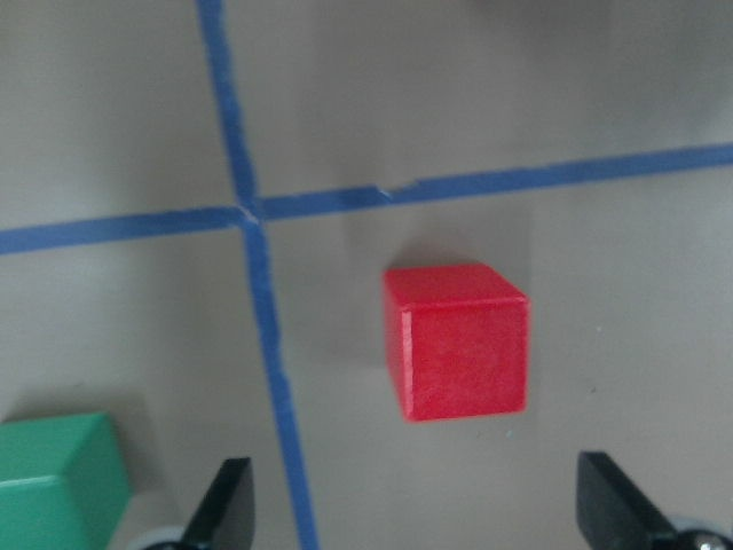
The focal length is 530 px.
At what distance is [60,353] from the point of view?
0.775 feet

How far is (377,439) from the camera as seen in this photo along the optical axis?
267 mm

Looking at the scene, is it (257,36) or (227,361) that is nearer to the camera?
(257,36)

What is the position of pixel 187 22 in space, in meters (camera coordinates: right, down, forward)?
(-0.071, -0.097, 0.204)

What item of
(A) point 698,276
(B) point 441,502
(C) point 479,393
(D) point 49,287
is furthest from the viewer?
(B) point 441,502

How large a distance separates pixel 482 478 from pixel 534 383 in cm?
6.0

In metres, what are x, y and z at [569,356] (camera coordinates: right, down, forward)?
(0.099, 0.042, 0.265)

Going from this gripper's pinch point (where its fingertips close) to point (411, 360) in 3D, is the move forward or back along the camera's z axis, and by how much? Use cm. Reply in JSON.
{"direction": "forward", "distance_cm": 3.7}

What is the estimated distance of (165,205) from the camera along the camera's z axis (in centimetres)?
22.3

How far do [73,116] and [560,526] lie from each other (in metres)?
0.32

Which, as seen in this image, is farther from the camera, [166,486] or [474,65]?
[166,486]

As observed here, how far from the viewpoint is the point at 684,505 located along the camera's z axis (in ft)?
0.99

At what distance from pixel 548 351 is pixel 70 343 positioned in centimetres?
22.3

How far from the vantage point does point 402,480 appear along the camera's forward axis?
0.28m

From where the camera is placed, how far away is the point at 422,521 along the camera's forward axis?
28.5 centimetres

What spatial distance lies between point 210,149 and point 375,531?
0.21m

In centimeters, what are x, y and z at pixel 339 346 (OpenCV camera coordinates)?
(-1.5, 3.4, 25.0)

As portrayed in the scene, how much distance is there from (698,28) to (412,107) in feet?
0.42

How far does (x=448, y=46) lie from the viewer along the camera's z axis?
0.712 ft

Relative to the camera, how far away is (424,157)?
0.751 ft

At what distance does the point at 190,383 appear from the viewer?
24.7 cm

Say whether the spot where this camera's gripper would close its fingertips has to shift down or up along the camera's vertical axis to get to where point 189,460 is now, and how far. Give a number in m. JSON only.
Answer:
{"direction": "down", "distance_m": 0.032}

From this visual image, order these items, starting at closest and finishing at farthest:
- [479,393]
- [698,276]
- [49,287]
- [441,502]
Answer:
[479,393] < [49,287] < [698,276] < [441,502]

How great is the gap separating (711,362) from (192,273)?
0.26m

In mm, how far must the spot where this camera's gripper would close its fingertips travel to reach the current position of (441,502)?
140

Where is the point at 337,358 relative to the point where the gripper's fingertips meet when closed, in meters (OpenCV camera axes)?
(-0.028, -0.019, 0.091)

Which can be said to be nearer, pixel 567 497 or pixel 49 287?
pixel 49 287
